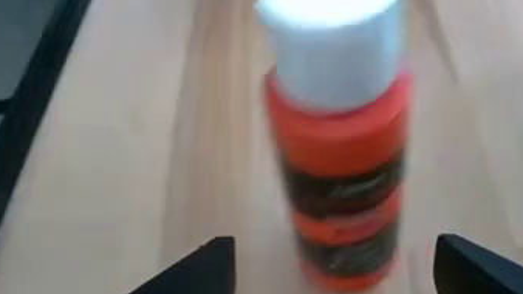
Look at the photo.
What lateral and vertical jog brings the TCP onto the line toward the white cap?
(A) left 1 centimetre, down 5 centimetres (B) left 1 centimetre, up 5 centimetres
(B)
